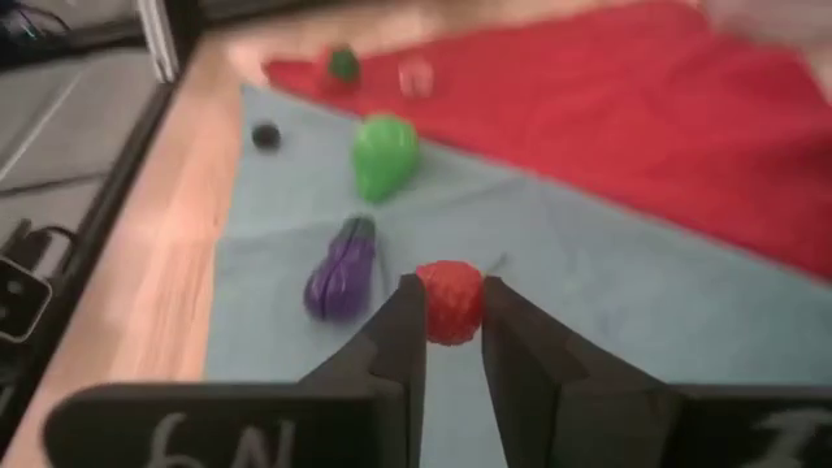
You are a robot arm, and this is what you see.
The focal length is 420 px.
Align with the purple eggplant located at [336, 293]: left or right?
Left
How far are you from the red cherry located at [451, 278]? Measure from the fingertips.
Approx. 11mm
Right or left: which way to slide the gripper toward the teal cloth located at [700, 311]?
Right
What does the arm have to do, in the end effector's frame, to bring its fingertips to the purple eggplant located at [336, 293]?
Left: 54mm, down: 55mm, forward: 106mm
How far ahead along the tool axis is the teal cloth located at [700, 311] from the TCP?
Approx. 96mm
